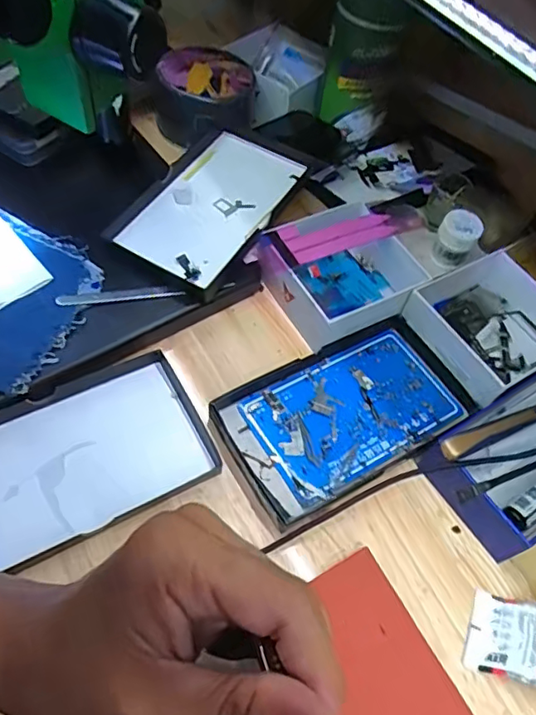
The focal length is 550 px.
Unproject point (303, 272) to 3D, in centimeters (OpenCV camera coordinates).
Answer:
(2.8, -6.7, 43.7)

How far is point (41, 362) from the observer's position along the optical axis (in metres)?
0.379

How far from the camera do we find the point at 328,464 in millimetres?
377

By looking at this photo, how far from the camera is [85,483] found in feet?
1.196

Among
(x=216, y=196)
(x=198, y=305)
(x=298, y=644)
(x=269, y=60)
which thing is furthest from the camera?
(x=269, y=60)

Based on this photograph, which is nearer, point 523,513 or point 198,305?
point 523,513

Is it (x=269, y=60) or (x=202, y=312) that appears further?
(x=269, y=60)

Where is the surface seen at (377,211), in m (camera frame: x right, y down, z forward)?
(0.095, -0.126, 0.478)

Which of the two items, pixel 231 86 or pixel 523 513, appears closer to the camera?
pixel 523 513

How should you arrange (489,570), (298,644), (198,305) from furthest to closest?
1. (198,305)
2. (489,570)
3. (298,644)

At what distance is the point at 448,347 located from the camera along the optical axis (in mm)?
440

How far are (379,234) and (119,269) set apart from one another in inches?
8.32

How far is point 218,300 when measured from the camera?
1.442 feet

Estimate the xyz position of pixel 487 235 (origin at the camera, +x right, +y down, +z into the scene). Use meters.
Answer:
(0.201, -0.111, 0.505)

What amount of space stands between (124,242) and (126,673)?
348mm

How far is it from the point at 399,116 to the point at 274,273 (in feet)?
0.849

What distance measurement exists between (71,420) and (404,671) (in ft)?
0.853

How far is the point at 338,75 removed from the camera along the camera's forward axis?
1.705 feet

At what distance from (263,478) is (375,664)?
0.127 metres

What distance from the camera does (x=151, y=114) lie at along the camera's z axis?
55.7cm

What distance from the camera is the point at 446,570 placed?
35.5cm

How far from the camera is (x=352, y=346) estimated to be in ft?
1.425

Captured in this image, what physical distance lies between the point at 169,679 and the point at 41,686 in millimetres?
45
